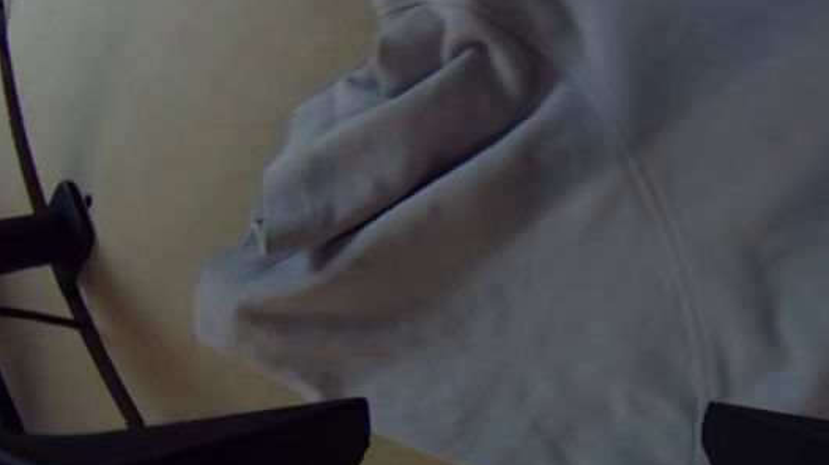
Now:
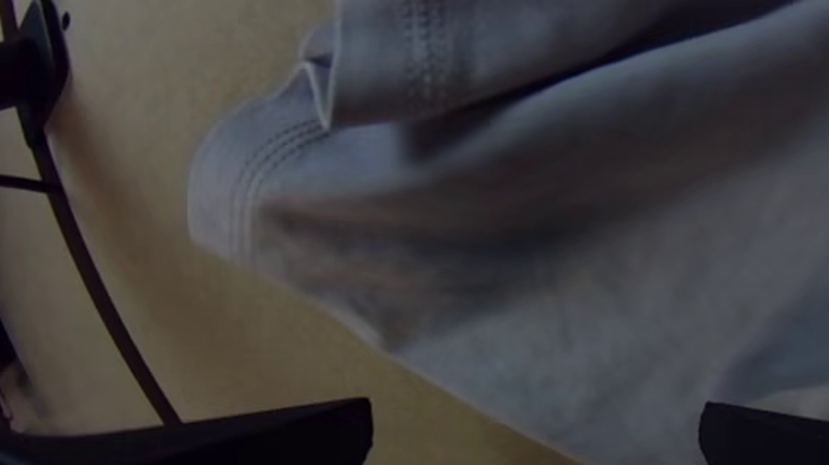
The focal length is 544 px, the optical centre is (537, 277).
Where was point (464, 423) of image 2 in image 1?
[388, 454]
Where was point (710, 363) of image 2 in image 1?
[530, 376]
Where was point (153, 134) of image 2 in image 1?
[165, 281]
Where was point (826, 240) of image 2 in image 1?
[580, 275]
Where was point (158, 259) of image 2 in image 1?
[173, 371]
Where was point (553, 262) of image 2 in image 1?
[416, 326]
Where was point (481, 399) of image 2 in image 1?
[395, 432]
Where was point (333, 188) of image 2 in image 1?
[276, 292]
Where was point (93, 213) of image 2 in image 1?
[121, 343]
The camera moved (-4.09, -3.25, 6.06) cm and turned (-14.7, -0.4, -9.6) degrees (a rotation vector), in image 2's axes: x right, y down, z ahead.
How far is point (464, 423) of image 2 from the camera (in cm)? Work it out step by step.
In image 1: (388, 454)
Lens distortion: too large to triangulate
Depth by eye ≈ 13.9 cm
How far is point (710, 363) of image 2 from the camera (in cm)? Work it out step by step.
In image 1: (530, 376)
Lens distortion: small
Without the rotation = (530, 376) rotated by (14.7, 0.4, 9.6) degrees = (529, 234)
Shift in x = 529 − 710 = -181 px
Pixels from centre = 529 − 537 = -8 px
Depth = (focal length × move right − pixels from centre × move ahead) ÷ shift = (544 × (-4.09) − (-8) × 6.06) ÷ (-181) = (-2224.96 − (-48.48)) ÷ (-181) = -2176.48 ÷ (-181) = 12.0 cm
